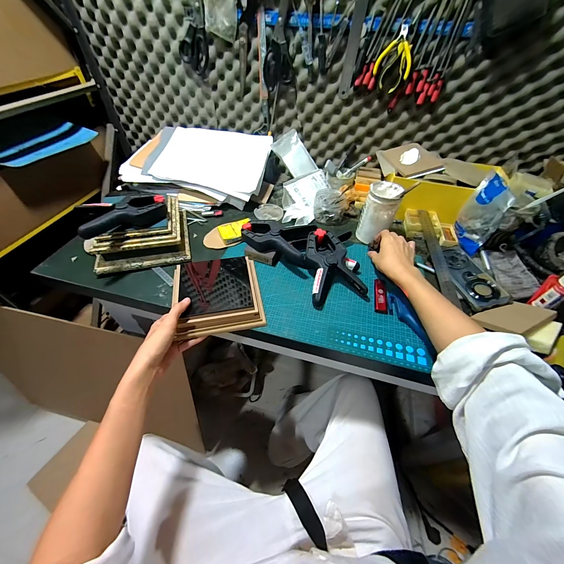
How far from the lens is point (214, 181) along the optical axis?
69.5 cm

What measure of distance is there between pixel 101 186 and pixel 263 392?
39.85 inches

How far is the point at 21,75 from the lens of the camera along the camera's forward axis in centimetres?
63.7

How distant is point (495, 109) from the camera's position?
23.71 inches

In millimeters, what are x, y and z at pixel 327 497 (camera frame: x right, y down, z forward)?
(83, 398, 468)

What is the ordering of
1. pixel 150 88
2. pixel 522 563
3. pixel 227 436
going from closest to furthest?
pixel 522 563, pixel 150 88, pixel 227 436

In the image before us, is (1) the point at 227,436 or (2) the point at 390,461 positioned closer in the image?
(2) the point at 390,461

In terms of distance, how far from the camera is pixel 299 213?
2.175 ft

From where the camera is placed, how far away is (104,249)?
50.3 cm

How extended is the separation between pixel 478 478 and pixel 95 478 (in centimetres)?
42.0

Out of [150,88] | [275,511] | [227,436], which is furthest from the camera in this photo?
[227,436]

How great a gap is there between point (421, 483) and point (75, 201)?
1.516 meters

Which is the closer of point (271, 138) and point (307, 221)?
point (307, 221)

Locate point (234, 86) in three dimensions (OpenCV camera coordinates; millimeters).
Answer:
(-134, -550, 713)

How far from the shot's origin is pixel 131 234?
0.512m

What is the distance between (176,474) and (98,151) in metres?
0.987

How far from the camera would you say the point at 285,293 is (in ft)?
1.707

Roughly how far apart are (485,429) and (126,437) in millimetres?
422

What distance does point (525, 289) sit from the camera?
53.4 cm

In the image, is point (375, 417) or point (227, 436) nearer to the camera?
point (375, 417)

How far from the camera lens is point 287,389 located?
1131 mm

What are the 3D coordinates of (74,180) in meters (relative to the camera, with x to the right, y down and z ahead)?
(-0.645, -0.317, 0.785)

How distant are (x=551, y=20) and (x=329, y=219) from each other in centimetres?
54.4
